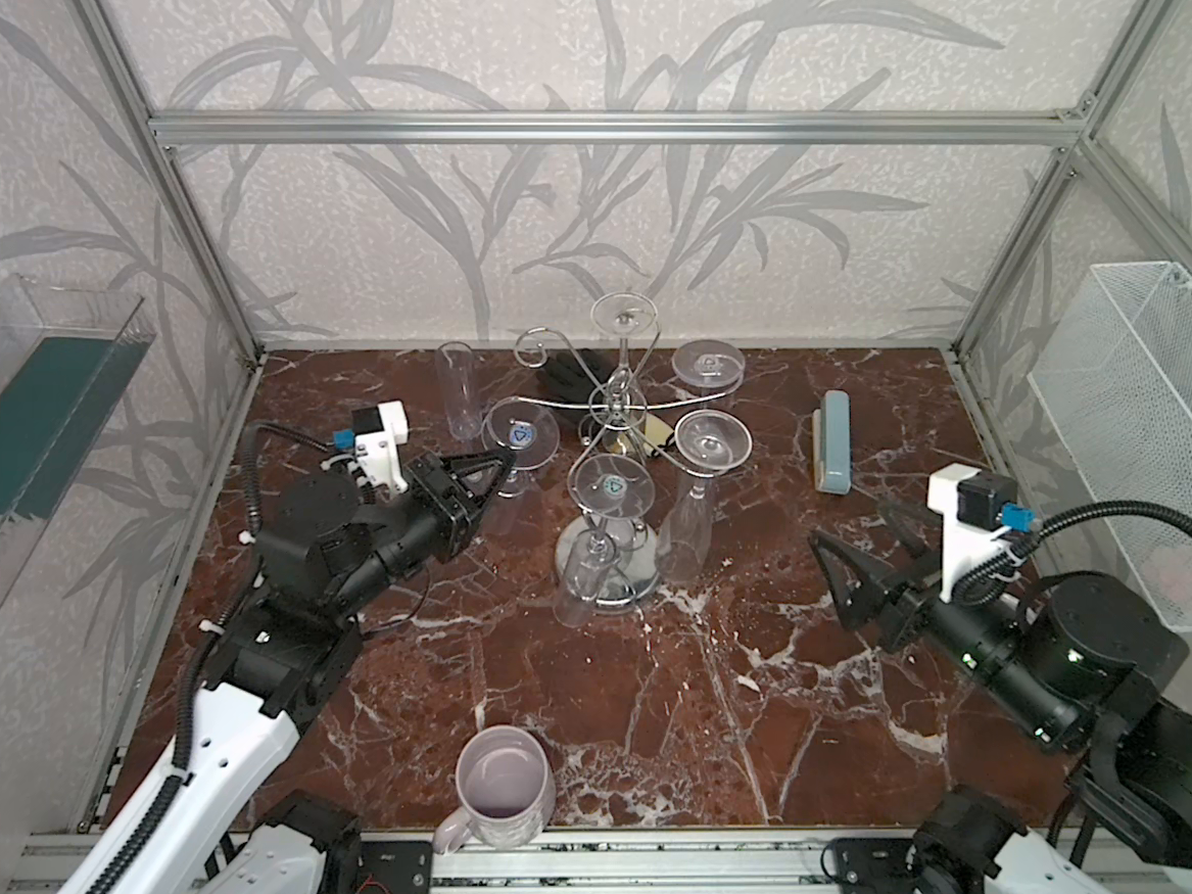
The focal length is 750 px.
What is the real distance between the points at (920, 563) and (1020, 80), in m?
0.728
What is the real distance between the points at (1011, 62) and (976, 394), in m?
0.524
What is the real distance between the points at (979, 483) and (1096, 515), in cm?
7.3
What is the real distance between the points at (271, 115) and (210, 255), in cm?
25.2
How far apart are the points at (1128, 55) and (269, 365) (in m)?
1.245
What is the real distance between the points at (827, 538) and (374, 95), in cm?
76.7
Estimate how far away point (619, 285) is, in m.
1.198
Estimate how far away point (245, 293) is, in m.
1.189
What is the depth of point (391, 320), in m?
1.244
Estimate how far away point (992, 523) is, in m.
0.499
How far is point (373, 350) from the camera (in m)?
1.245
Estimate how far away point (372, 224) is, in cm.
110.2
